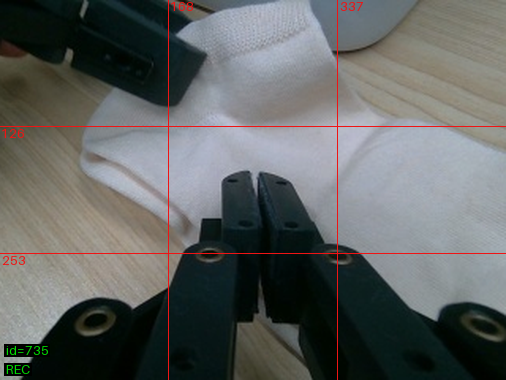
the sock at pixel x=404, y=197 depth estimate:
0.112m
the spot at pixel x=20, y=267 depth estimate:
0.109m
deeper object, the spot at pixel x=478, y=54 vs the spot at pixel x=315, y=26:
the spot at pixel x=478, y=54
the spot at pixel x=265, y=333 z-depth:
0.097m
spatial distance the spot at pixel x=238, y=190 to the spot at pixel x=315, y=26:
0.055m
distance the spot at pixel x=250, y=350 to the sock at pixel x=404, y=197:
0.066m
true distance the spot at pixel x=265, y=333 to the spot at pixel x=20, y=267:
0.084m
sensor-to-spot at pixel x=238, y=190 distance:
0.088m
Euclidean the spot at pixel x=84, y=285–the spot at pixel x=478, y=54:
0.182m
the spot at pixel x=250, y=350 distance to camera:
0.096m
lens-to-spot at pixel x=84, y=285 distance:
0.106m
